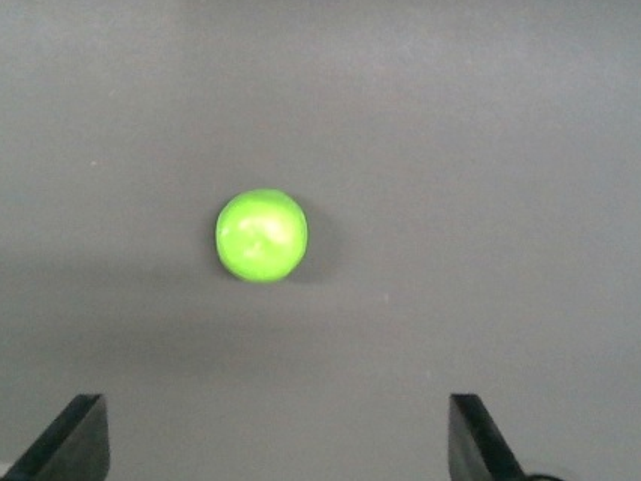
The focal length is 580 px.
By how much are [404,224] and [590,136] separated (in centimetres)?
18.5

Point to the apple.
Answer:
[262, 236]

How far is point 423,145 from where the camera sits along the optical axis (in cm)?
52.2

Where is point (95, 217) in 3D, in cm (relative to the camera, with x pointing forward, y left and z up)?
(52.6, 20.6, 2.1)

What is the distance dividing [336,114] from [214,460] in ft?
1.157

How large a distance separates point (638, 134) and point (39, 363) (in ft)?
1.950

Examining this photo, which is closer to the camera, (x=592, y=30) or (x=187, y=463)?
(x=592, y=30)

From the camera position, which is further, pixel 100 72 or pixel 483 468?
pixel 100 72

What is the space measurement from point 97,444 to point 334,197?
39.7 cm

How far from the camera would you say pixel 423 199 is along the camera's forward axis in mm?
531

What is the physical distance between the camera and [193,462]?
575 mm

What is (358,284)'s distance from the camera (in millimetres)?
545

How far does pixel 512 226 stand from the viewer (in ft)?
1.766

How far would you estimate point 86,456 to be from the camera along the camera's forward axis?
14.1 centimetres

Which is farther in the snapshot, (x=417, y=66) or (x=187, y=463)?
(x=187, y=463)

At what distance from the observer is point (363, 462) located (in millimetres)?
580

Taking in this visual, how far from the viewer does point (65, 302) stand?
0.541 m

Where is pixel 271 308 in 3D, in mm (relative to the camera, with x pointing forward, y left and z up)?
(547, 46, -63)
